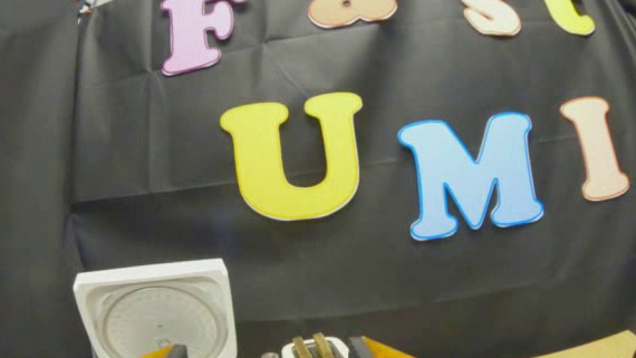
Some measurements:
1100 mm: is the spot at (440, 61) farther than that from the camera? Nope
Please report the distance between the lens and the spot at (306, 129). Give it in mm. Looks like 846 mm.
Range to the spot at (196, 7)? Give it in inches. The camera is 36.3 in from the spot at (196, 7).
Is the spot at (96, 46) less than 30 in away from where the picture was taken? Nope
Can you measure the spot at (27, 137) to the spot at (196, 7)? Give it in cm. Around 66.3 cm, point to point.
